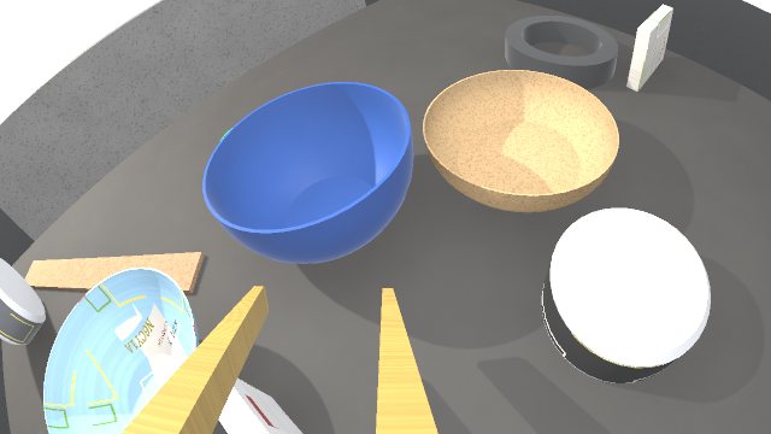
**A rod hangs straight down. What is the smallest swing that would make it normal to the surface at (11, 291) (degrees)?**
90°

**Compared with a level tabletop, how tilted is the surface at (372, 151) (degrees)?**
51°

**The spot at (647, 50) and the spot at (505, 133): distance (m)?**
0.15 metres

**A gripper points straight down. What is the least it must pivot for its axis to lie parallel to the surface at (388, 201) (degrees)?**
6°

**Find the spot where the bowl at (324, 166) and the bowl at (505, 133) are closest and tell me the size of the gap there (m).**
0.01 metres

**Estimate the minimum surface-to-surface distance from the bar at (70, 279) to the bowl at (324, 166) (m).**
0.05 metres

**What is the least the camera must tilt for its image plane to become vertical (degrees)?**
50°

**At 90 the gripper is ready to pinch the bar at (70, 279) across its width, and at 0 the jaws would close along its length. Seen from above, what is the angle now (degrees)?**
2°

